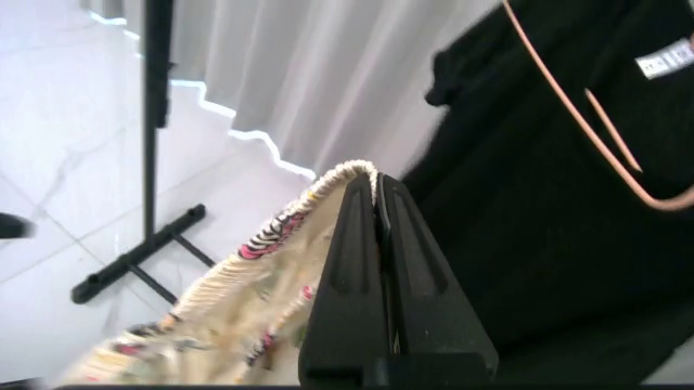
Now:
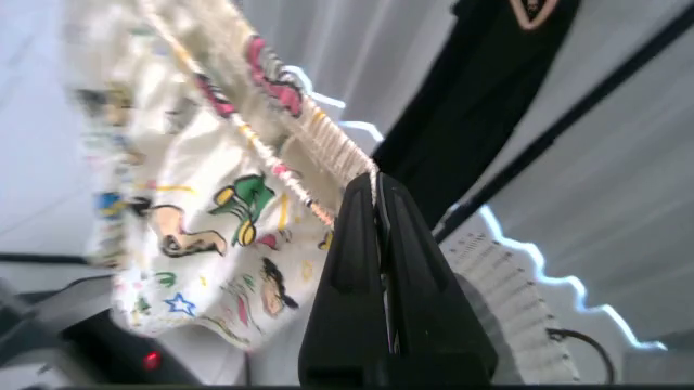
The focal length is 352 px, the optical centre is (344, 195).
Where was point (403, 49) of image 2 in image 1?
[378, 126]
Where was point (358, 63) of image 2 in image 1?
[327, 137]
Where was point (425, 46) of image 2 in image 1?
[401, 124]
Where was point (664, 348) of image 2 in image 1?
out of view
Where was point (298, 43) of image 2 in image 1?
[261, 113]
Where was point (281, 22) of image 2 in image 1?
[243, 90]
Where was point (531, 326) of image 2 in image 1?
out of view
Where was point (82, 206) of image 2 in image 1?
out of view
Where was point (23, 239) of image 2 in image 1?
out of view
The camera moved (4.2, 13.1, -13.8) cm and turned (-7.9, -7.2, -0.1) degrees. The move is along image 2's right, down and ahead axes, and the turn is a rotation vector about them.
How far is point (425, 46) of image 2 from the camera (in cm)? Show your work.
In image 1: (401, 124)
Lens distortion: small
With the camera's turn undone = (401, 124) rotated by (7.9, 7.2, 0.1) degrees = (451, 69)
Shift in x = 451 - 425 = 26 px
Pixels from centre = 451 - 344 = 107 px
Depth = (focal length × move right - pixels from centre × move ahead) / shift = (352 × 4.2 - 107 × (-13.8)) / 26 = (1478.4 - (-1476.6)) / 26 = 2955 / 26 = 113.7 cm
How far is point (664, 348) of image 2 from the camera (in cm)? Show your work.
In image 1: out of view, so can't triangulate
Depth ≈ 120.0 cm
